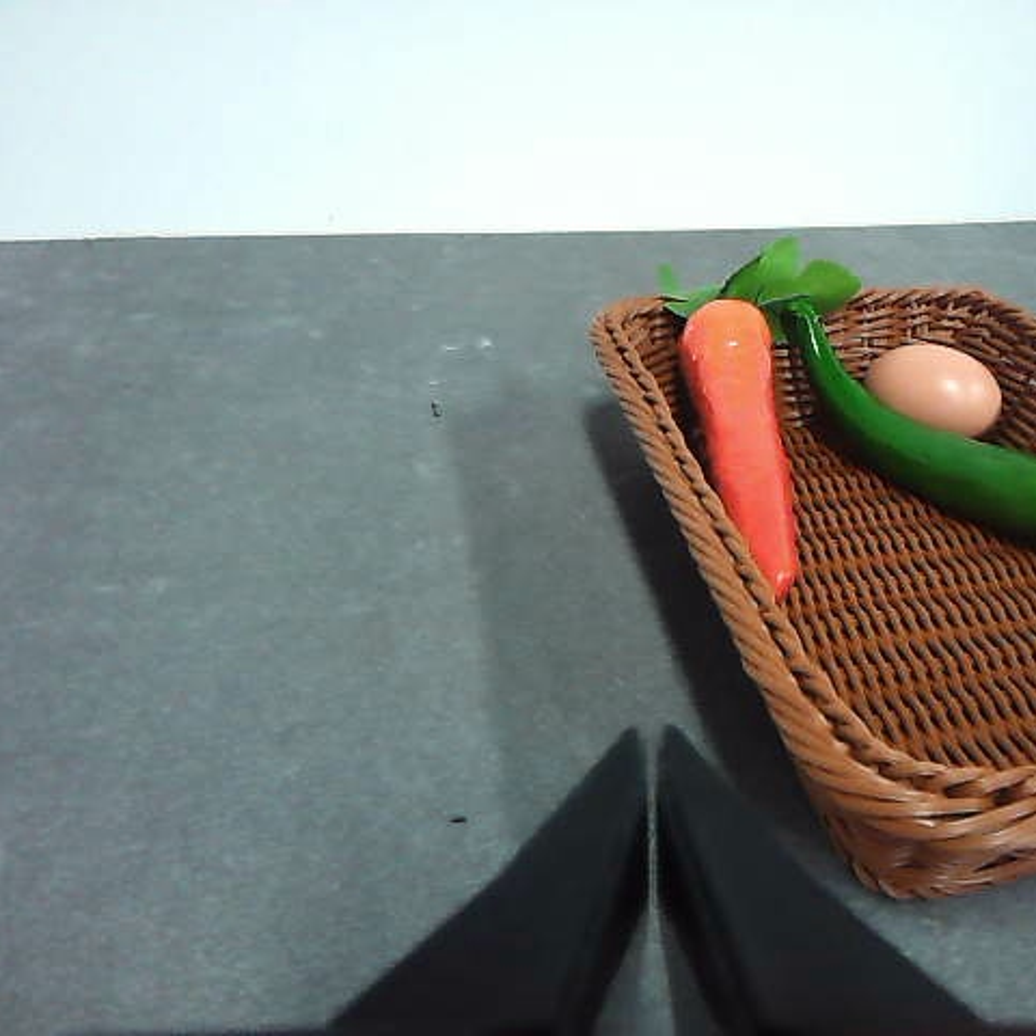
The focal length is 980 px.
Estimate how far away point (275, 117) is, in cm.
65.3
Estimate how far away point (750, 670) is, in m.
0.235
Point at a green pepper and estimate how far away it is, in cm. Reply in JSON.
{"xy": [948, 465], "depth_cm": 37.9}
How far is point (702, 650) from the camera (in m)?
0.333
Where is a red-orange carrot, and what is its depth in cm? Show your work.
Location: (741, 432)
Edges: (709, 456), (781, 444)
Span in the image = √((781 - 709)² + (456 - 444)²) = 73 px
Real span ≈ 2.8 cm
Depth = focal length × real span / span in the image = 980 × 2.8 / 73 = 37.6 cm
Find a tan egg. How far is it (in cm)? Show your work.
Location: (935, 387)
Edges: (874, 360), (1000, 411)
Span in the image = √((1000 - 874)² + (411 - 360)²) = 136 px
Real span ≈ 5.8 cm
Depth = focal length × real span / span in the image = 980 × 5.8 / 136 = 41.8 cm
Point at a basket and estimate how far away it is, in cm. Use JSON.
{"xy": [985, 799], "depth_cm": 19.8}
